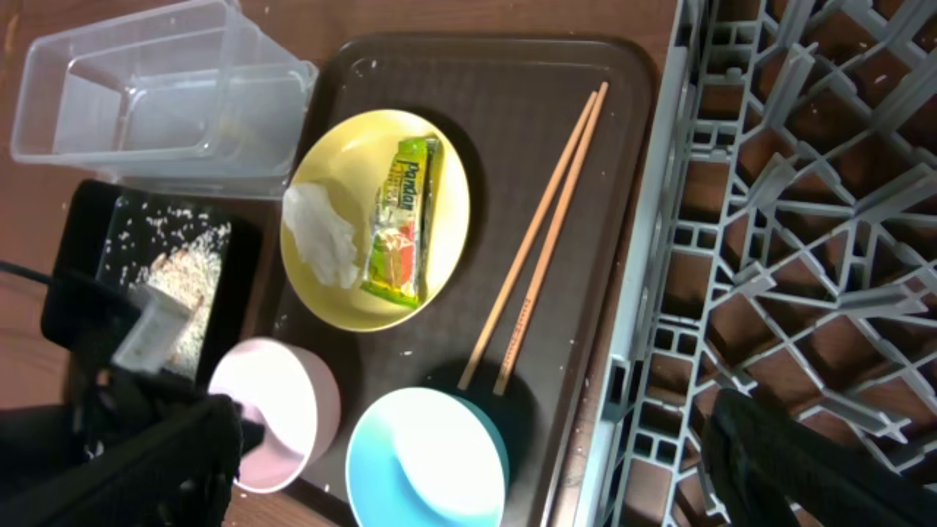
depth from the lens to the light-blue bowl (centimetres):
36
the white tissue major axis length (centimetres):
10
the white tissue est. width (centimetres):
5
